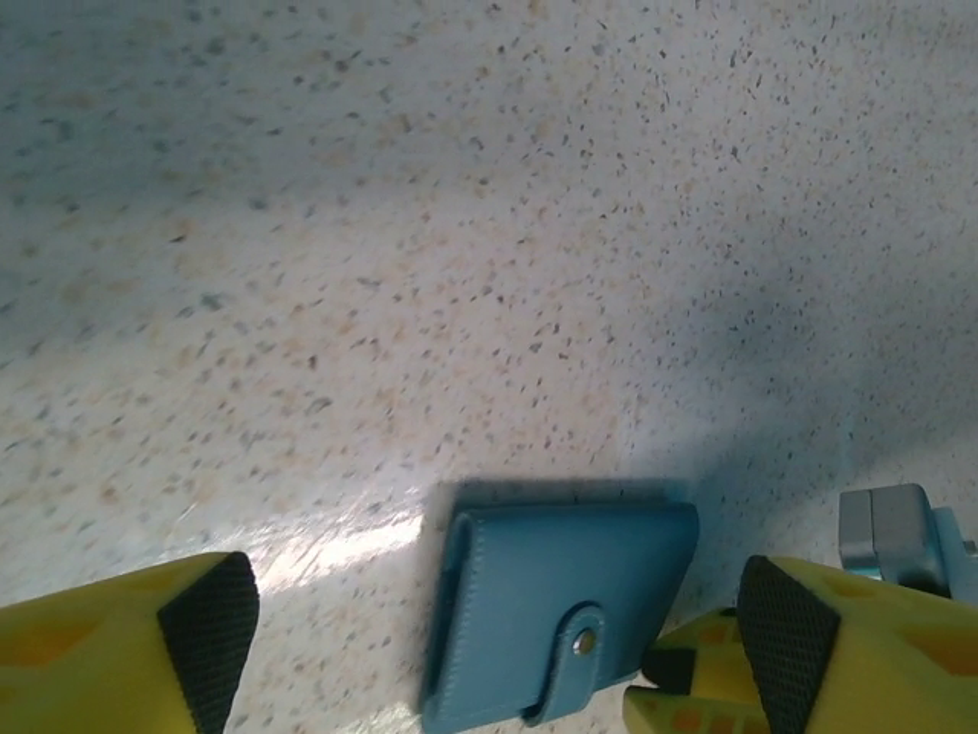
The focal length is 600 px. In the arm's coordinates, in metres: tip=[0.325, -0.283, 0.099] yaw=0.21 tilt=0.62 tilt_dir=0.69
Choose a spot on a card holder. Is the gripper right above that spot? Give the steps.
Card holder: pixel (558, 612)
Spot straight below the gripper: (332, 435)
Offset right in the image ≈ 0.070 m
Offset up in the image ≈ -0.071 m
Image right, in the arm's axes = (cos(yaw), sin(yaw)) = (cos(0.21), sin(0.21)) = (0.978, 0.208)
Image up, in the arm's axes = (-sin(yaw), cos(yaw)) = (-0.208, 0.978)
Move = offset right × image right + offset up × image up = 0.070 × (0.978, 0.208) + (-0.071) × (-0.208, 0.978) = (0.083, -0.055) m
New position = tip + move = (0.325, -0.283) + (0.083, -0.055) = (0.408, -0.338) m
Distance to move = √(0.083² + (-0.055)²) = 0.100 m
Lined up (within 0.02 m)? 0.100 ≥ 0.02, so no
